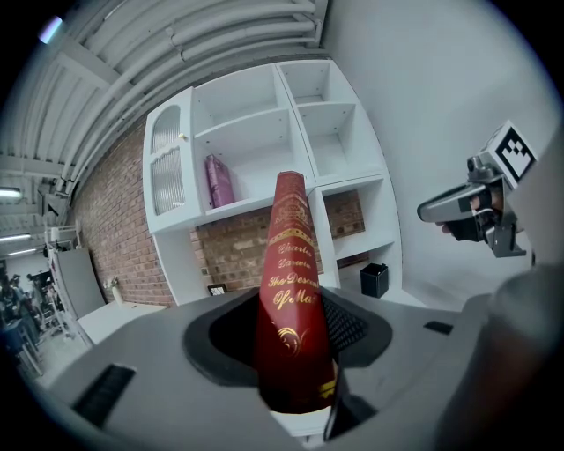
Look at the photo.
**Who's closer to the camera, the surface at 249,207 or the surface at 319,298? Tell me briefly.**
The surface at 319,298 is closest.

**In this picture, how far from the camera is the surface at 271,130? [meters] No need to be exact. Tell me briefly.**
Depth: 0.52 m.

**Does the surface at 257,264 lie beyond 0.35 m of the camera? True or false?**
True

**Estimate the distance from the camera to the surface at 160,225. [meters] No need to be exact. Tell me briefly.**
Its depth is about 0.41 m.

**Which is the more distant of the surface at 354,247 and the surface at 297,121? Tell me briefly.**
The surface at 354,247 sits farther back.

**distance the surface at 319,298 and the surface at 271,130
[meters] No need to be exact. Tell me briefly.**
My estimate is 0.64 m.

